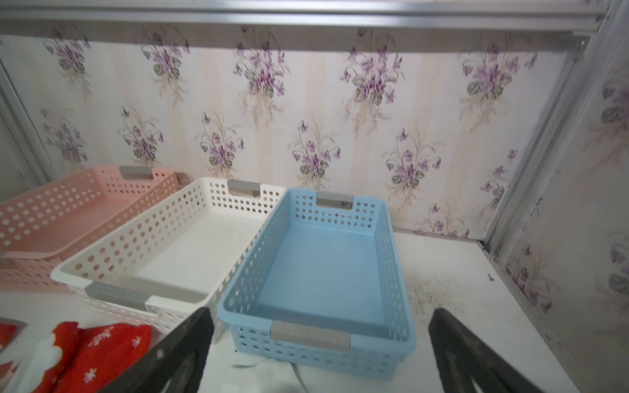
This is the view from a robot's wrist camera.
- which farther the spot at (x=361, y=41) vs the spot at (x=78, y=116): the spot at (x=78, y=116)
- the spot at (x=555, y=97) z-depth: 15.2 inches
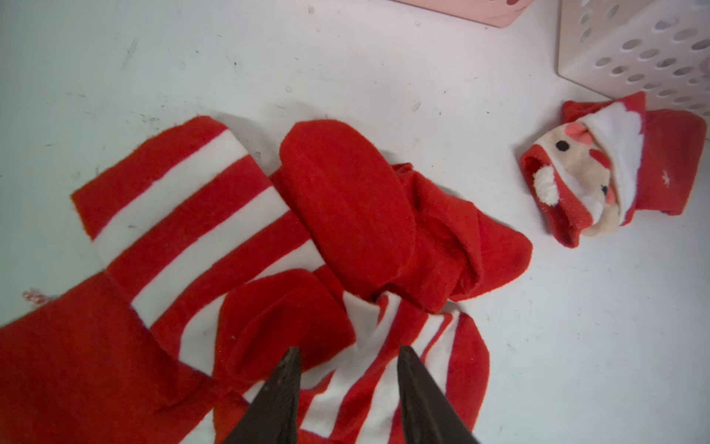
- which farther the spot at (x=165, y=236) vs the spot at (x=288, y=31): the spot at (x=288, y=31)
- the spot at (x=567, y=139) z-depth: 6.7 inches
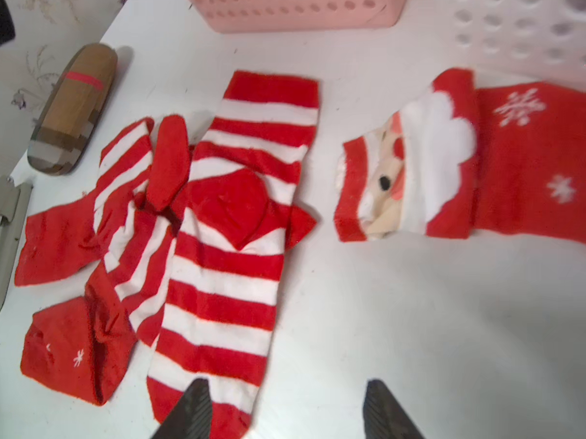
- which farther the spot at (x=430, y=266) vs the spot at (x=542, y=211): the spot at (x=430, y=266)
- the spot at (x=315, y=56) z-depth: 10.4 inches
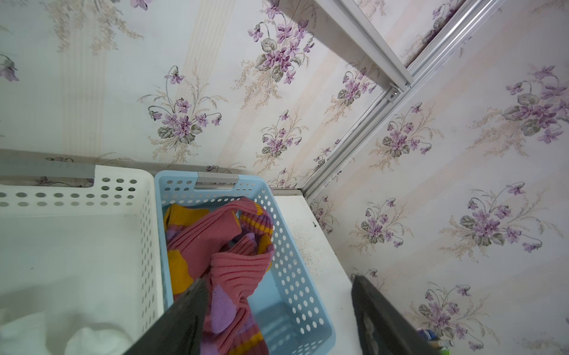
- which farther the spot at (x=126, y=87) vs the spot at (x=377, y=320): the spot at (x=126, y=87)
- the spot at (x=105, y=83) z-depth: 10.0 inches
